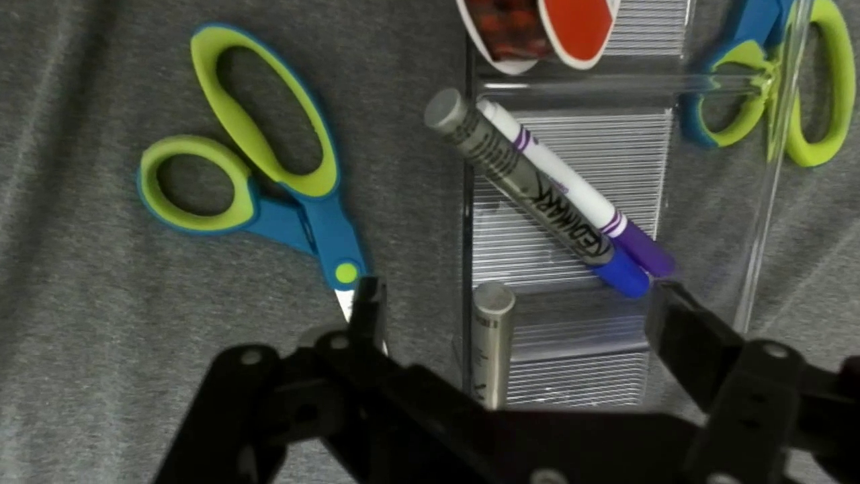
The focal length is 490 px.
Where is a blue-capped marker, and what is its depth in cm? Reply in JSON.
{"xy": [455, 118], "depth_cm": 14.6}
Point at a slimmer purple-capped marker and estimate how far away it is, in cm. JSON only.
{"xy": [605, 216], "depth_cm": 22.3}
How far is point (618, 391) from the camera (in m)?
0.286
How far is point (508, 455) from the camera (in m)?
0.073
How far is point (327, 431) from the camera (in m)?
0.115
